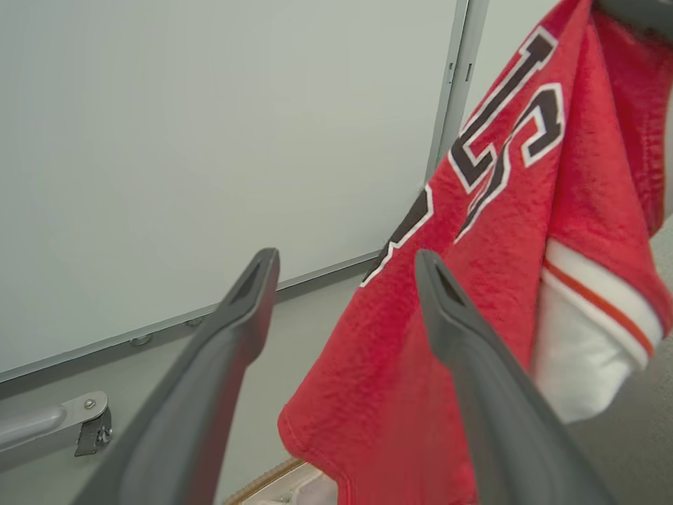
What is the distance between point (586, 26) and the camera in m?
0.114

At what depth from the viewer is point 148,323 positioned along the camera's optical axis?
2.097 ft

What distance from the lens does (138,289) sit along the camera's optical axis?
592mm

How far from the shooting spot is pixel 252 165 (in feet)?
1.901

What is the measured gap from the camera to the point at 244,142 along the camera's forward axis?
0.550 m

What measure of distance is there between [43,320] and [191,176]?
334mm

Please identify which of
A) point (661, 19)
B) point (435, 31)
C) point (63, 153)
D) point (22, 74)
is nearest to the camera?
point (661, 19)

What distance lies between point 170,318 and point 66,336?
16.5cm

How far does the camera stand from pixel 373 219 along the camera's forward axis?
2.632 feet

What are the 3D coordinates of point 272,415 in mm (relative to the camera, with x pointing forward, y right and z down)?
(597, -109, 281)

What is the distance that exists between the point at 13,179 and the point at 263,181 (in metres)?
0.345

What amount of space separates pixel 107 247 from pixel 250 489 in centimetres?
40.7

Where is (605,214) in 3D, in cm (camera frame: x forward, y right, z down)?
(11.0, 8.9, -1.2)

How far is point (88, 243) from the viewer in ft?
1.675

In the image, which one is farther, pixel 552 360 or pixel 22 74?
pixel 22 74

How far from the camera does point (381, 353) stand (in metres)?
0.170

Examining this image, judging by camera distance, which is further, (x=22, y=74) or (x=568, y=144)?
(x=22, y=74)

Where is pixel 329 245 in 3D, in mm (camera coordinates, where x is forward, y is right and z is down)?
(772, -13, -19)

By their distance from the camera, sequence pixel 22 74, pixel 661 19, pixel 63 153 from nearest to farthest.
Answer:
pixel 661 19, pixel 22 74, pixel 63 153

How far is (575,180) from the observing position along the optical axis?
4.59 inches

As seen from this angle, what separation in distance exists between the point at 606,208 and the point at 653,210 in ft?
0.106

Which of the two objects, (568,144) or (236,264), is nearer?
(568,144)

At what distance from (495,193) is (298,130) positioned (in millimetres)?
514
